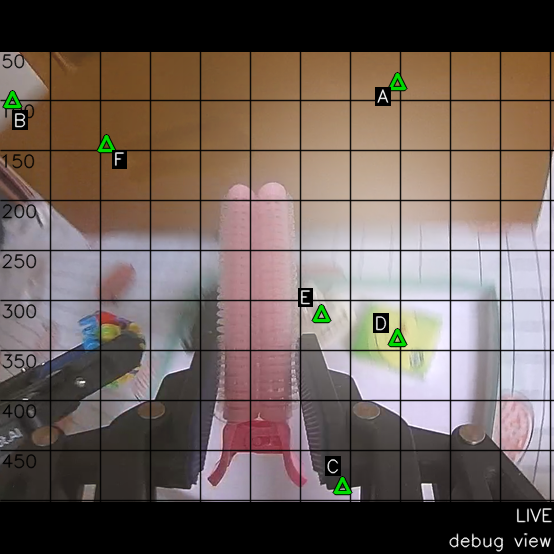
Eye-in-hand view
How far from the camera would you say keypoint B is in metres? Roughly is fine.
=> The camera's distance to keypoint B comes out to 0.84m.
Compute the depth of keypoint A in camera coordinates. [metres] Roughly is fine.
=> In camera coordinates, keypoint A has a depth of 0.11m.
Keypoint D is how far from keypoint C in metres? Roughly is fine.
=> A straight line from keypoint C to keypoint D would be 0.20m long.
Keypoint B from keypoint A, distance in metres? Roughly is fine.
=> A straight line from keypoint B to keypoint A would be 1.31m long.
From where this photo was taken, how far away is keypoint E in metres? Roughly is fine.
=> The estimated depth of keypoint E from the camera is 0.27m.
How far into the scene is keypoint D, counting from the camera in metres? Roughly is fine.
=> The range from the camera to keypoint D is 0.26m.
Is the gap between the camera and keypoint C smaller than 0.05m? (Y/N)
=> N.
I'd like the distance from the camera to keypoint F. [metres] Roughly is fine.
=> Keypoint F sits 0.19m from the camera.
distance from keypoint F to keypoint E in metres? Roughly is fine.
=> The vector from keypoint F to keypoint E has a length of 0.20m.
